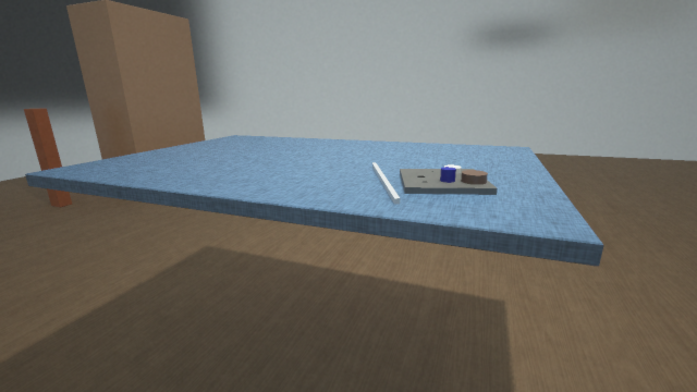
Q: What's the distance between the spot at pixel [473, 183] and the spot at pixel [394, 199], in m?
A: 0.157
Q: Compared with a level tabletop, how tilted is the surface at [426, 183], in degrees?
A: 2
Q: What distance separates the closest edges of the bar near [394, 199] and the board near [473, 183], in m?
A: 0.020
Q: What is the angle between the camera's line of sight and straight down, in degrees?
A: 73
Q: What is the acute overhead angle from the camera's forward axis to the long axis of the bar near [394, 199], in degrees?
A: 3
